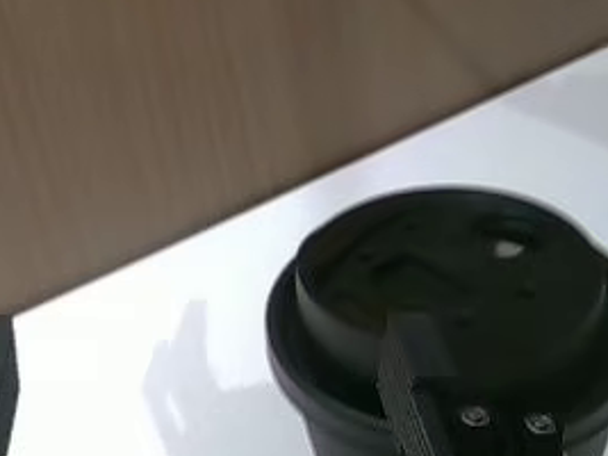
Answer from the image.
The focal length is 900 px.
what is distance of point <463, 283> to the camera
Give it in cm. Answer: 20.7 cm.
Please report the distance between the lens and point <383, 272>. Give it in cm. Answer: 21.3 cm.
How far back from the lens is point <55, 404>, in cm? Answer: 33.6 cm.
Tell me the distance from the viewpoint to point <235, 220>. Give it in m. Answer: 0.420 m.
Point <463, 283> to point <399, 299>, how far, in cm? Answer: 1.5 cm.
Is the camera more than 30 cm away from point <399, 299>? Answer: No.
